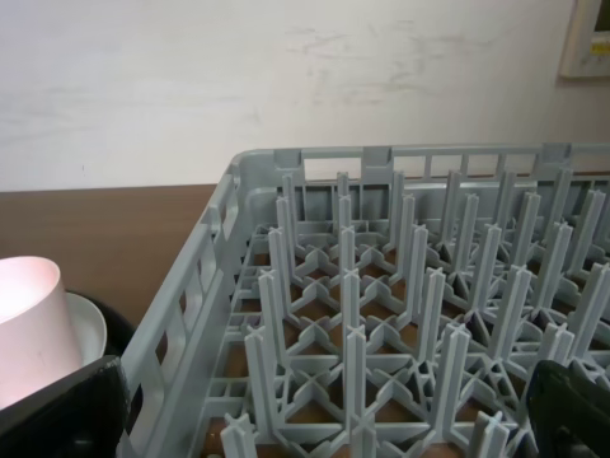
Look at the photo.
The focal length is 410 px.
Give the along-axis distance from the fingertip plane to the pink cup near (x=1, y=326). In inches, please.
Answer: Around 4.6 inches forward.
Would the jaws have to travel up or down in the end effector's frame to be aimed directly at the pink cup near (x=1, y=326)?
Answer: In the gripper frame, the vertical direction toward the pink cup near (x=1, y=326) is down.
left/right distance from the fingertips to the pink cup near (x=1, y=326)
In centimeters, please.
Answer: Roughly 18.4 centimeters left for the pink cup near (x=1, y=326).
